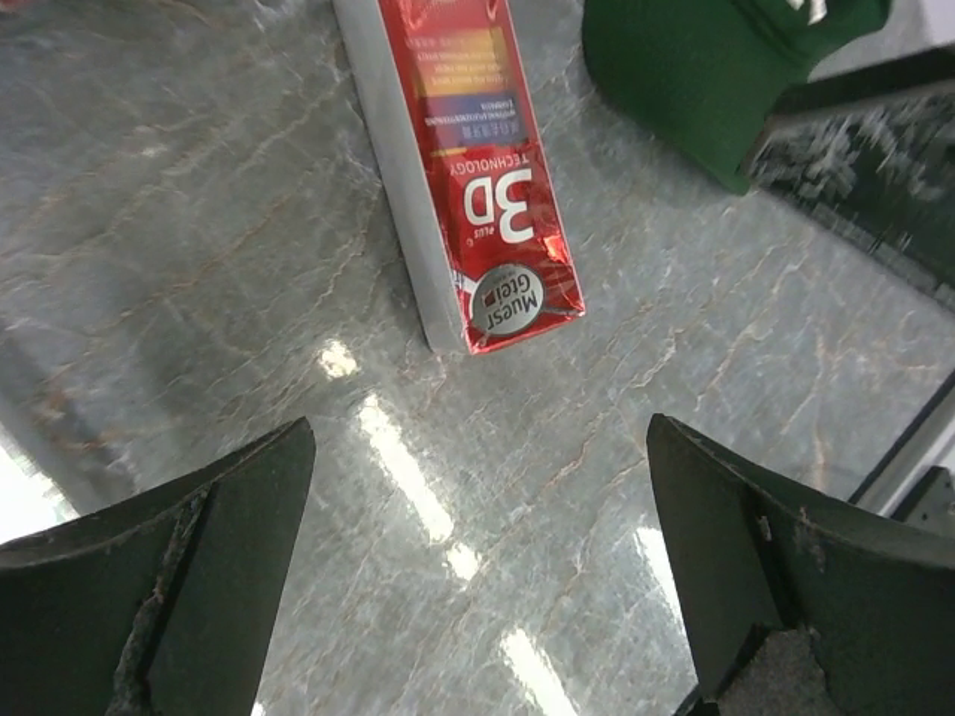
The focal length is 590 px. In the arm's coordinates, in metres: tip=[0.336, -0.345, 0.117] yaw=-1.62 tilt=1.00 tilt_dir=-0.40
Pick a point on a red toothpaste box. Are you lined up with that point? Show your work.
Red toothpaste box: pixel (436, 63)
Spot straight below the gripper: (364, 412)
Gap right in the image: about 0.013 m
Gap up in the image: about 0.128 m
Image right, in the arm's axes = (cos(yaw), sin(yaw)) = (cos(-1.62), sin(-1.62)) = (-0.049, -0.999)
Image up, in the arm's axes = (-sin(yaw), cos(yaw)) = (0.999, -0.049)
Move = gap right * image right + gap up * image up = 0.013 * (-0.049, -0.999) + 0.128 * (0.999, -0.049) = (0.127, -0.019) m
New position = tip + move = (0.336, -0.345) + (0.127, -0.019) = (0.463, -0.364) m
Distance to move = sqrt(0.127^2 + (-0.019)^2) = 0.128 m
Lined up (within 0.02 m)? 0.128 >= 0.02, so no
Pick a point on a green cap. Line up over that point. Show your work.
Green cap: pixel (697, 70)
Spot straight below the gripper: (364, 412)
Gap right in the image: about 0.155 m
Gap up in the image: about 0.164 m
Image right, in the arm's axes = (cos(yaw), sin(yaw)) = (cos(-1.62), sin(-1.62)) = (-0.049, -0.999)
Image up, in the arm's axes = (-sin(yaw), cos(yaw)) = (0.999, -0.049)
Move = gap right * image right + gap up * image up = 0.155 * (-0.049, -0.999) + 0.164 * (0.999, -0.049) = (0.156, -0.163) m
New position = tip + move = (0.336, -0.345) + (0.156, -0.163) = (0.492, -0.508) m
Distance to move = sqrt(0.156^2 + (-0.163)^2) = 0.226 m
Lined up already (within 0.02 m)? 0.226 >= 0.02, so no
